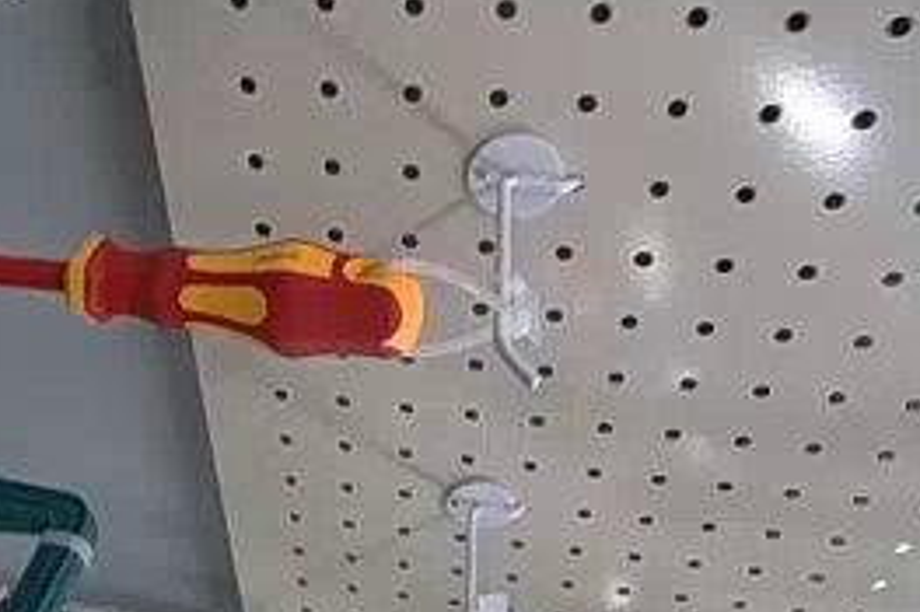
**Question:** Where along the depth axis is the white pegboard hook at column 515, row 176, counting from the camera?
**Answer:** 264 mm

